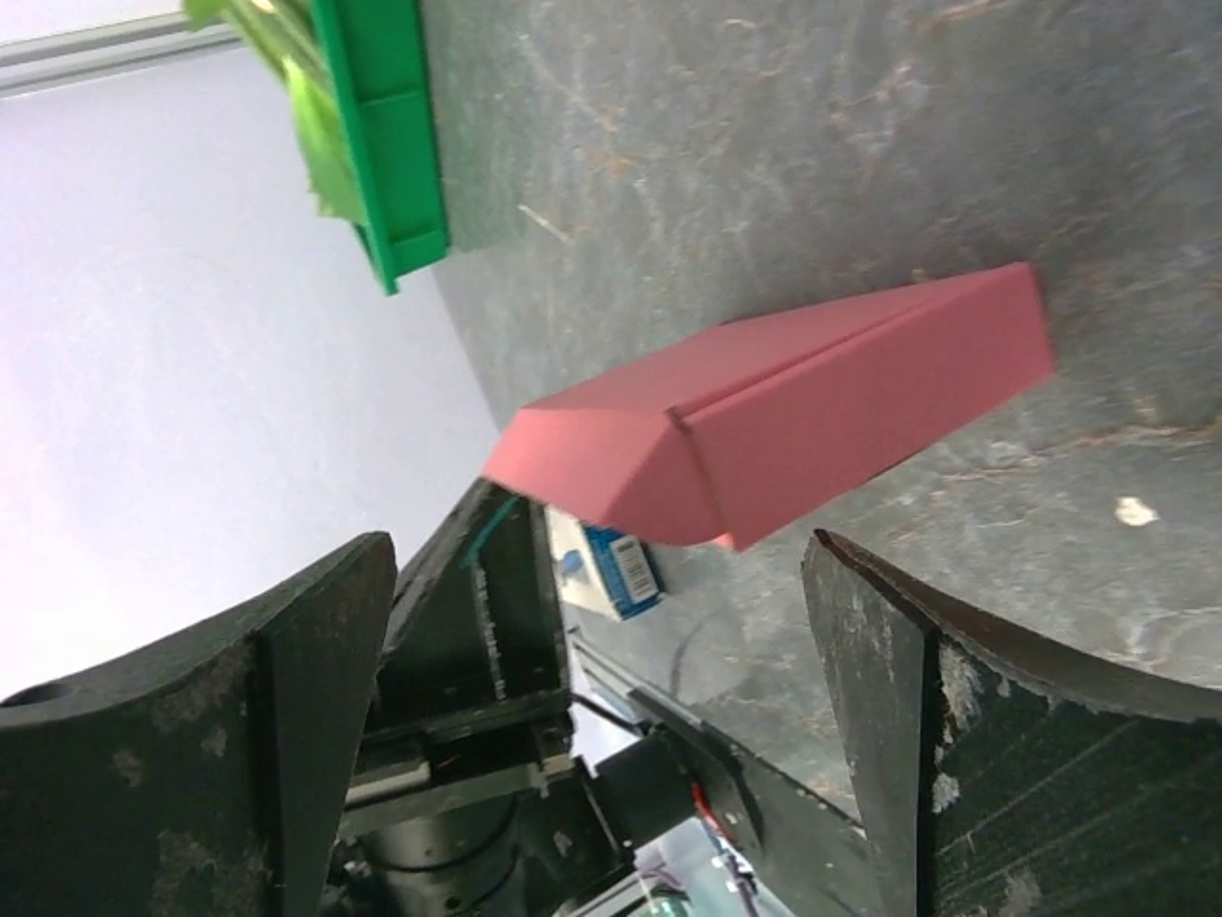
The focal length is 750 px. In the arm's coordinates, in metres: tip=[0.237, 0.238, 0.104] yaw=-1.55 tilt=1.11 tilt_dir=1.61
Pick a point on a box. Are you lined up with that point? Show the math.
Box: pixel (604, 568)
Where the gripper would land if lowered vertically: (956, 392)
Gap right in the picture ≈ -0.125 m
Gap up in the picture ≈ -0.249 m
Picture right, in the arm's axes = (cos(yaw), sin(yaw)) = (cos(-1.55), sin(-1.55)) = (0.021, -1.000)
Picture up, in the arm's axes = (-sin(yaw), cos(yaw)) = (1.000, 0.021)
Move = gap right · picture right + gap up · picture up = -0.125 · (0.021, -1.000) + (-0.249) · (1.000, 0.021) = (-0.252, 0.120) m
Goal = tip + move = (0.237, 0.238) + (-0.252, 0.120) = (-0.015, 0.358) m
Length of the move = √((-0.252)² + 0.120²) = 0.279 m
Lined up (within 0.02 m)? 0.279 ≥ 0.02, so no
